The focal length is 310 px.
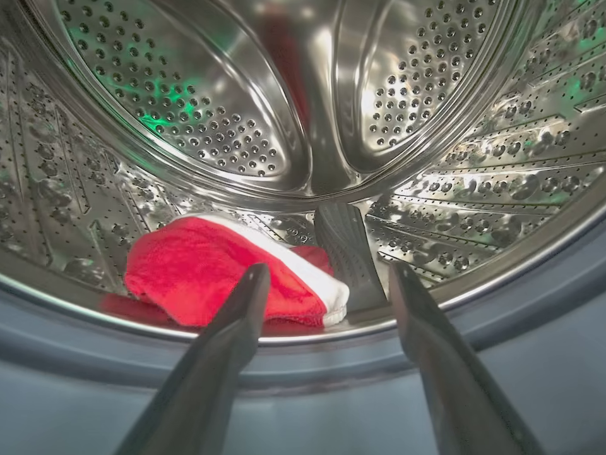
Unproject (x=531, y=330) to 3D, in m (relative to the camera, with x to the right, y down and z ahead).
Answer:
(0.096, 0.044, 0.122)

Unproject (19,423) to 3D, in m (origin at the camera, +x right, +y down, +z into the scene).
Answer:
(-0.118, 0.081, 0.130)

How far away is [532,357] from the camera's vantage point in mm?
117

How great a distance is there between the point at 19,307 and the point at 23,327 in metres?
0.01

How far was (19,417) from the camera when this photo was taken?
0.432 feet

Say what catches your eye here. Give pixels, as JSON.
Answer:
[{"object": "grey seal", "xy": [556, 328]}, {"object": "steel drum", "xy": [177, 95]}]

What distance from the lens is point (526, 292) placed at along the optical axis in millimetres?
131

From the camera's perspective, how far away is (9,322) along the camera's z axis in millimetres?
148

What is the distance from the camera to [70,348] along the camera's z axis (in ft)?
0.51

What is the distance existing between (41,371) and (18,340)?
0.02 metres

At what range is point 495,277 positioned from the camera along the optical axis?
0.475ft

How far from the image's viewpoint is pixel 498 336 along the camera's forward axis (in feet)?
0.43

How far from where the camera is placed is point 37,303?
15.6cm

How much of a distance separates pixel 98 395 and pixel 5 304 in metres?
0.06

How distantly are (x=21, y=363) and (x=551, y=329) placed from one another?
0.756ft
